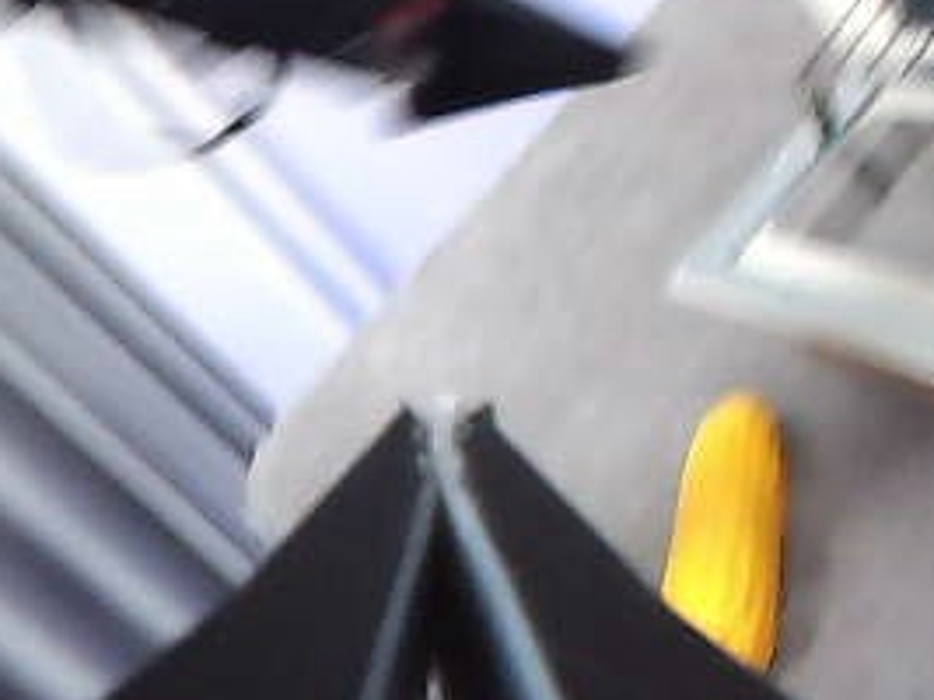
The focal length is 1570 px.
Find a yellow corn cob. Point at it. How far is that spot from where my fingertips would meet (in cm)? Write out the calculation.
Where the fingertips would meet: pixel (453, 443), depth ~ 13.4 cm
Yellow corn cob: pixel (725, 547), depth ~ 63.0 cm
Ahead = object depth - fingertip depth = 63.0 - 13.4 = 49.6 cm
Right of the fingertips ~ 10.8 cm
Down from the fingertips ~ 13.8 cm
Straight-line distance = sqrt(ahead**2 + right**2 + down**2) = sqrt(49.6**2 + 10.8**2 + 13.8**2) = 52.6 cm
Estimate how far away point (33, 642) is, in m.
1.62
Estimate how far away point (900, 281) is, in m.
0.66
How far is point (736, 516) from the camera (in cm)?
64.3
